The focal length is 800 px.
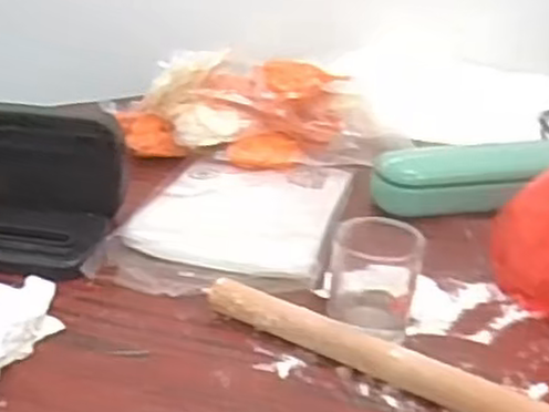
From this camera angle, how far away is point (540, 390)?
1.940 feet

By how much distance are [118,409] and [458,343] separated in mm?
270

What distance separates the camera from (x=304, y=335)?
0.597 meters

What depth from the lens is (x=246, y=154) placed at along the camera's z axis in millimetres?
895

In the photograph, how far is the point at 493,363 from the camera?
24.24 inches

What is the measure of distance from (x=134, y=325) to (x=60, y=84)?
4.250ft

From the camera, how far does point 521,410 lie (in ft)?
1.779

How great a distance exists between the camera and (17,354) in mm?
565

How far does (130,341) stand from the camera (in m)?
0.601

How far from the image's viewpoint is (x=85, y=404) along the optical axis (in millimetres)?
529

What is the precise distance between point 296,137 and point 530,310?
356 millimetres

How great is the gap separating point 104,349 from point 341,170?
407mm

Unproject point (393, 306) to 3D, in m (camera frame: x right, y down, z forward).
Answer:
(0.088, 0.077, 0.625)

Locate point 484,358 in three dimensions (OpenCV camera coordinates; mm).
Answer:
(153, 114, 622)

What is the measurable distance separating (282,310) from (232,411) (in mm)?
99

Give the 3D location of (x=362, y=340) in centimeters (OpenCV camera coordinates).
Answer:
(6.1, 9.7, 58.4)

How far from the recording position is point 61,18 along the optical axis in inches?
67.06
